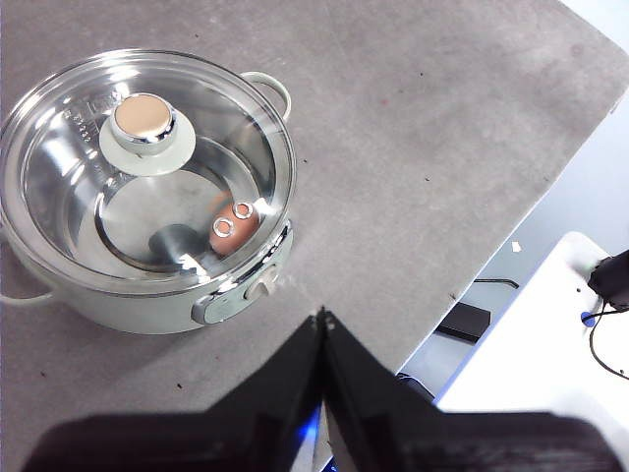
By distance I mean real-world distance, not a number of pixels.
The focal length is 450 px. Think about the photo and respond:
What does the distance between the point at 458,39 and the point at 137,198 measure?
56.6 centimetres

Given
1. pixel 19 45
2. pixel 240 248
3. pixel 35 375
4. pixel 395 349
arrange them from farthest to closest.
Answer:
pixel 19 45 > pixel 395 349 > pixel 35 375 > pixel 240 248

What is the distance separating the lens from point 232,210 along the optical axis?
1.389 feet

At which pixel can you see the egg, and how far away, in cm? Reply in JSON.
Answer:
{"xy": [239, 228], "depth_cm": 39.8}

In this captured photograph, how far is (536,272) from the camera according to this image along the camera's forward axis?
1.855ft

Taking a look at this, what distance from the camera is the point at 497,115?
2.225 feet

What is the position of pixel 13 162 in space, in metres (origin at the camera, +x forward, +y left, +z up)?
(0.359, 0.247, 0.059)

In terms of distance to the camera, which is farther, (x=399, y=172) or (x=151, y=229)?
(x=399, y=172)

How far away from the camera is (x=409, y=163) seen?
60.9 centimetres

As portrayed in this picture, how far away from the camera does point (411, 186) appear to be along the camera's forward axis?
0.594m

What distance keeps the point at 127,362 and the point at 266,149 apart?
0.248 meters

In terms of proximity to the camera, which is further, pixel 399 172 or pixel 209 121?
pixel 399 172

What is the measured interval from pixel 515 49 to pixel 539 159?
0.219 metres

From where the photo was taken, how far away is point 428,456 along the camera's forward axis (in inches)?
2.04

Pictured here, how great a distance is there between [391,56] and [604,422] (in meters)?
0.558

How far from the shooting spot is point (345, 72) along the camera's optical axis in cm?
65.0

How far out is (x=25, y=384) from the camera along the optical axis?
41.4 centimetres

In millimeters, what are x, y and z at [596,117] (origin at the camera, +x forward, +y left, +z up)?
(717, -439, 191)
